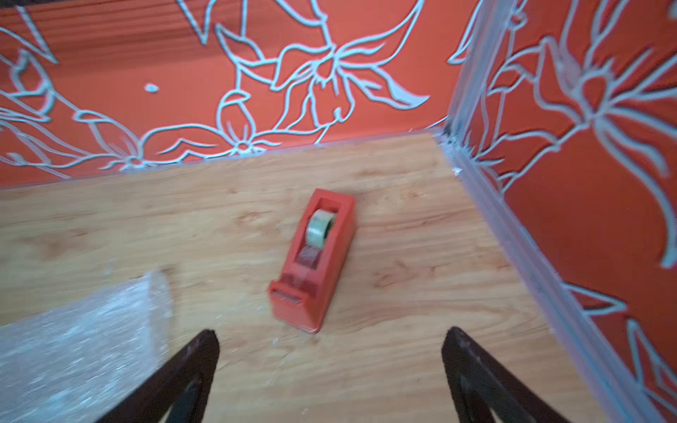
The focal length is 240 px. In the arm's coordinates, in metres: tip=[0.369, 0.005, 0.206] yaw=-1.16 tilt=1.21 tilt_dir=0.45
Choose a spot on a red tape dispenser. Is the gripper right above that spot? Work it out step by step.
Red tape dispenser: at (315, 256)
Going straight down, the gripper lands at: (350, 402)
Gap right in the image ~ -0.033 m
Gap up in the image ~ 0.120 m
Image right, in the arm's axes = (cos(yaw), sin(yaw)) = (cos(-1.16), sin(-1.16)) = (0.399, -0.917)
Image up, in the arm's axes = (-sin(yaw), cos(yaw)) = (0.917, 0.399)
Move = gap right * image right + gap up * image up = -0.033 * (0.399, -0.917) + 0.120 * (0.917, 0.399) = (0.097, 0.078) m
New position = tip + move = (0.369, 0.005) + (0.097, 0.078) = (0.466, 0.083) m
Distance to move = sqrt(0.097**2 + 0.078**2) = 0.124 m
Lined up (within 0.02 m)? 0.124 >= 0.02, so no
